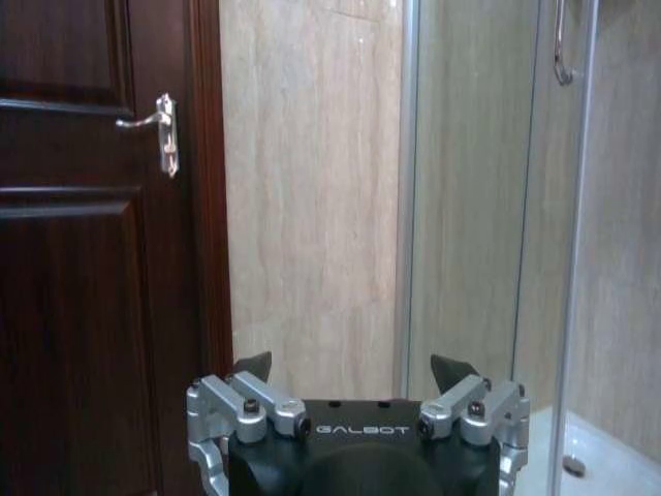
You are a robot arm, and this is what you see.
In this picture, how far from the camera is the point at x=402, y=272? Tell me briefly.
From the lens, the point at x=402, y=272 is about 950 mm away.
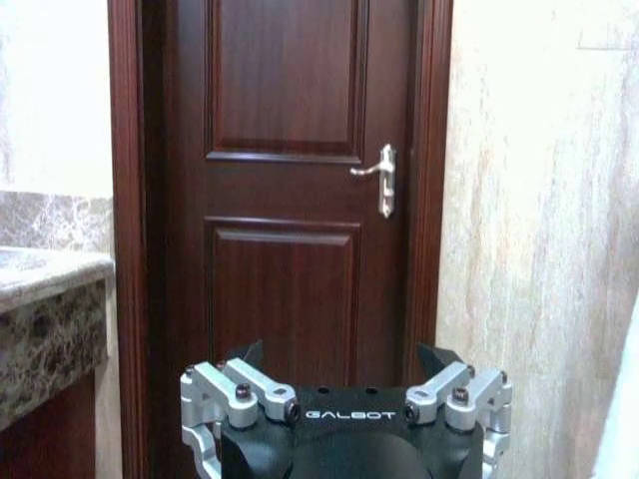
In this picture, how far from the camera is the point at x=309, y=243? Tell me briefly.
From the lens, the point at x=309, y=243 is about 888 mm away.
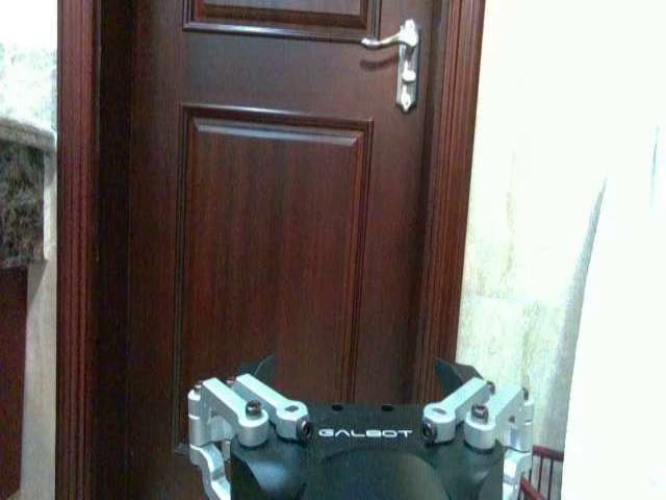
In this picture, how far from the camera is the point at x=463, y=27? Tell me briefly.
From the lens, the point at x=463, y=27 is about 610 mm away.
